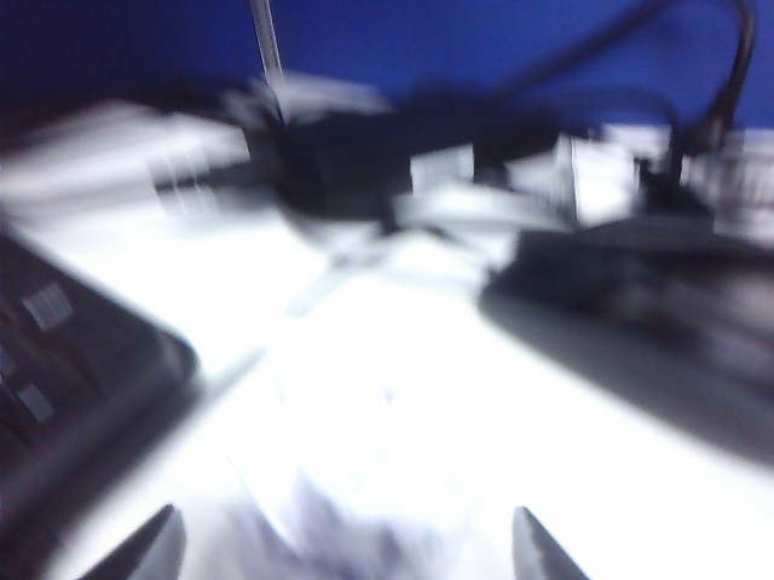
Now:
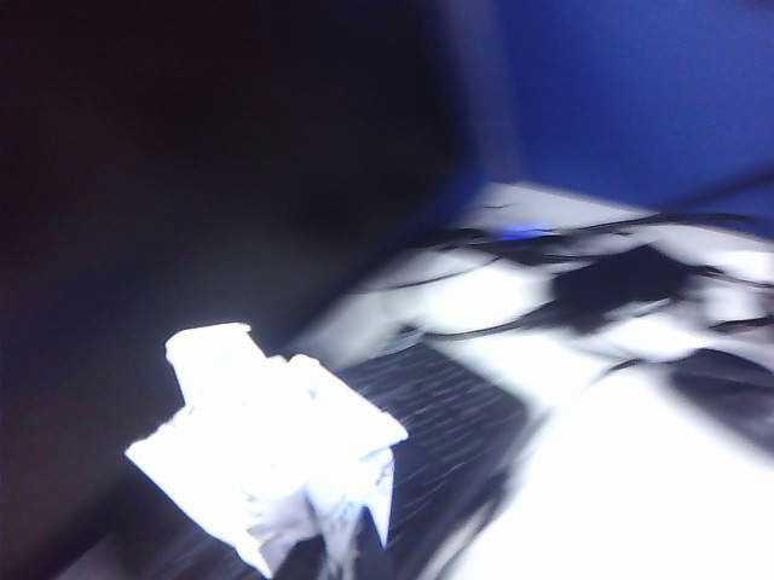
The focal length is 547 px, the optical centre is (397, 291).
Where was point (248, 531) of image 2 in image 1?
moved
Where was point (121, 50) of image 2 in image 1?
out of view
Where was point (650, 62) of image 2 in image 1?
out of view
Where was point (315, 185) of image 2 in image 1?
out of view
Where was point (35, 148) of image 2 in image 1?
out of view
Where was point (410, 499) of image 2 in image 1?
out of view
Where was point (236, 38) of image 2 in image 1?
out of view
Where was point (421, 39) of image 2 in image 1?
out of view
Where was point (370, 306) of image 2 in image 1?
out of view
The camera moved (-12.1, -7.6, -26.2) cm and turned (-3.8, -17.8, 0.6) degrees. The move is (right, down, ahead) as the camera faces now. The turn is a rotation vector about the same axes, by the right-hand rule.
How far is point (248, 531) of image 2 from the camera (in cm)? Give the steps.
Same point in image 1: it moved, so can't triangulate
Depth by eye ≈ 8.4 cm
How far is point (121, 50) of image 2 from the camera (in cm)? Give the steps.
Same point in image 1: out of view, so can't triangulate
Depth by eye ≈ 26.2 cm
